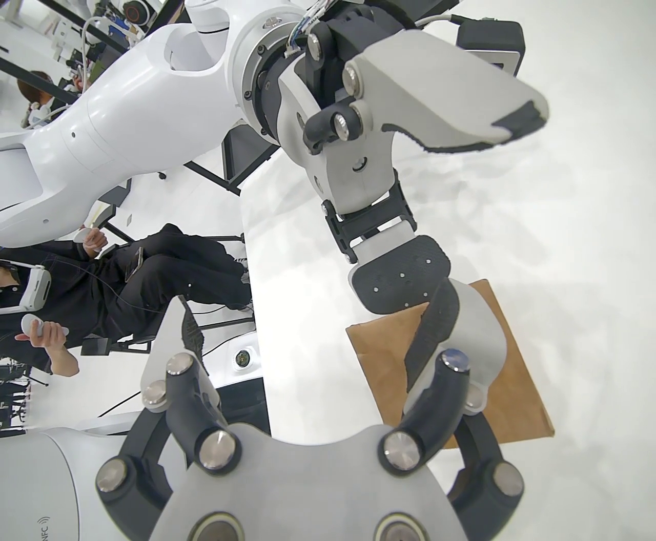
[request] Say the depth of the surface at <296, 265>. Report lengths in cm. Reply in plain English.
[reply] Looks like 32.9 cm.
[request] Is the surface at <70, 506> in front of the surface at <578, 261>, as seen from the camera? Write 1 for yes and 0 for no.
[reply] 0
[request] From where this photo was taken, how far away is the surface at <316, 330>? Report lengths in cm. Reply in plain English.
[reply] The surface at <316, 330> sits about 28.9 cm away.
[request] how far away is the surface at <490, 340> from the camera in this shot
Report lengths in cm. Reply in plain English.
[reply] I'd estimate 7.4 cm.
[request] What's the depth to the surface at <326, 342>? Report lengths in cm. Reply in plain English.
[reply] 27.9 cm.
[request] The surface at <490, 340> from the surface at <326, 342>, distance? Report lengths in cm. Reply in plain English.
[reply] The distance is about 21.9 cm.
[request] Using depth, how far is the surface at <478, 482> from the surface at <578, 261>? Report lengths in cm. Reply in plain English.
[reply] Best guess: 19.8 cm.
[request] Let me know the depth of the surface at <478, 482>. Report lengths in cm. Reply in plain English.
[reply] Its depth is about 6.1 cm.
